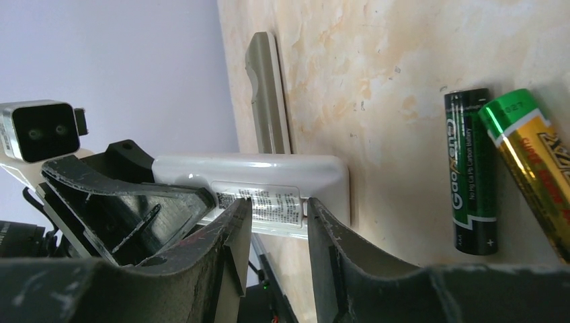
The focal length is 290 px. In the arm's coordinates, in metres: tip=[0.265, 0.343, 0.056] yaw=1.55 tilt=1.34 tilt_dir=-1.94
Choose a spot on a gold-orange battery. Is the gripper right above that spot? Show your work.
Gold-orange battery: pixel (533, 151)
Going straight down, the gripper lands at: (292, 201)
Offset right in the picture ≈ 0.080 m
Offset up in the picture ≈ 0.067 m
Picture right, in the arm's axes = (cos(yaw), sin(yaw)) = (cos(1.55), sin(1.55)) = (0.021, 1.000)
Picture up, in the arm's axes = (-sin(yaw), cos(yaw)) = (-1.000, 0.021)
Move = offset right * picture right + offset up * picture up = 0.080 * (0.021, 1.000) + 0.067 * (-1.000, 0.021) = (-0.065, 0.081) m
Target = tip + move = (0.265, 0.343) + (-0.065, 0.081) = (0.200, 0.424) m
Distance to move = sqrt((-0.065)^2 + 0.081^2) = 0.104 m
Lined up (within 0.02 m)? 0.104 >= 0.02, so no
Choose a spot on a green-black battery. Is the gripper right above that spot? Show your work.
Green-black battery: pixel (470, 145)
Going straight down, the gripper lands at: (292, 201)
Offset right in the picture ≈ 0.066 m
Offset up in the picture ≈ 0.061 m
Picture right, in the arm's axes = (cos(yaw), sin(yaw)) = (cos(1.55), sin(1.55)) = (0.021, 1.000)
Picture up, in the arm's axes = (-sin(yaw), cos(yaw)) = (-1.000, 0.021)
Move = offset right * picture right + offset up * picture up = 0.066 * (0.021, 1.000) + 0.061 * (-1.000, 0.021) = (-0.060, 0.067) m
Target = tip + move = (0.265, 0.343) + (-0.060, 0.067) = (0.205, 0.410) m
Distance to move = sqrt((-0.060)^2 + 0.067^2) = 0.090 m
Lined up (within 0.02 m)? 0.090 >= 0.02, so no
